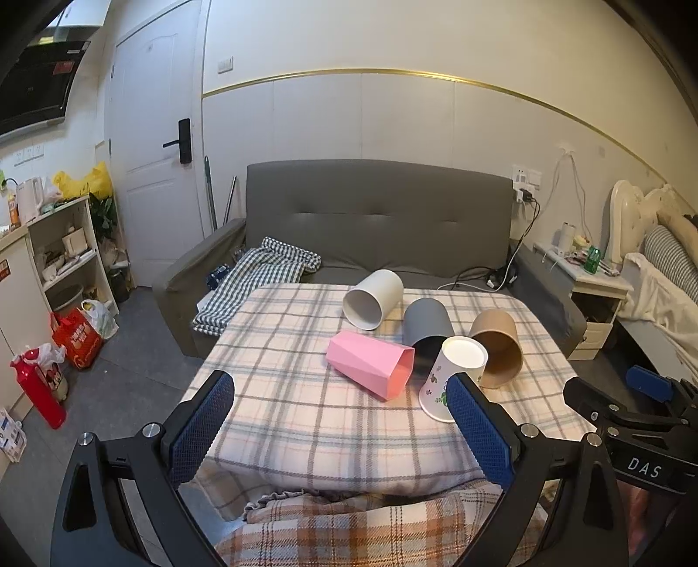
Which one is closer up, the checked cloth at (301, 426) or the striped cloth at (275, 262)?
the checked cloth

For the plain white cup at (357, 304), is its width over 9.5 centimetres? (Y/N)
N

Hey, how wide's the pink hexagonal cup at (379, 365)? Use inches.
2.2 inches

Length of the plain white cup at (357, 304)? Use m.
0.112 metres

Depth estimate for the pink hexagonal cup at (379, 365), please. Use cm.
28.2 centimetres

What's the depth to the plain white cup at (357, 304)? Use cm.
43.9 centimetres

